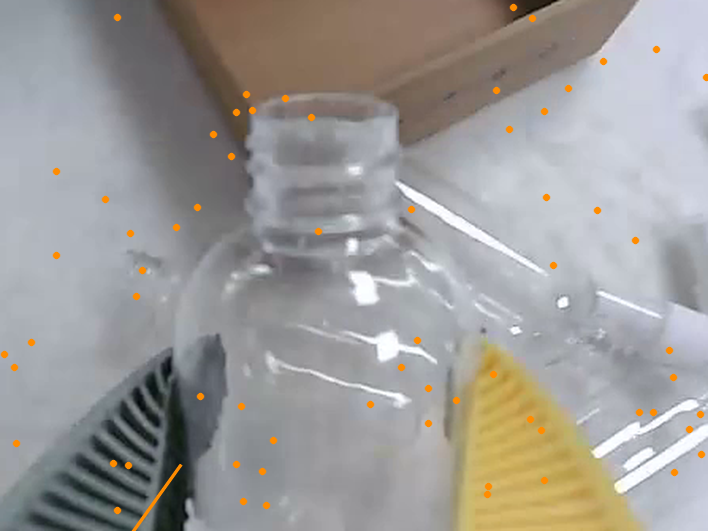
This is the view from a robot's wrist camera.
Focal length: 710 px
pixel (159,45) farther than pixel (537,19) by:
5.0cm.
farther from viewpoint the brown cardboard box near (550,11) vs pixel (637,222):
Pixel (637,222).
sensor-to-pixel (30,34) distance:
29.1cm.
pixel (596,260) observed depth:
27.7cm.
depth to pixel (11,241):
26.2cm.
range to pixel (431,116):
27.1cm.
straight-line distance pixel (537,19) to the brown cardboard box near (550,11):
0.5cm.
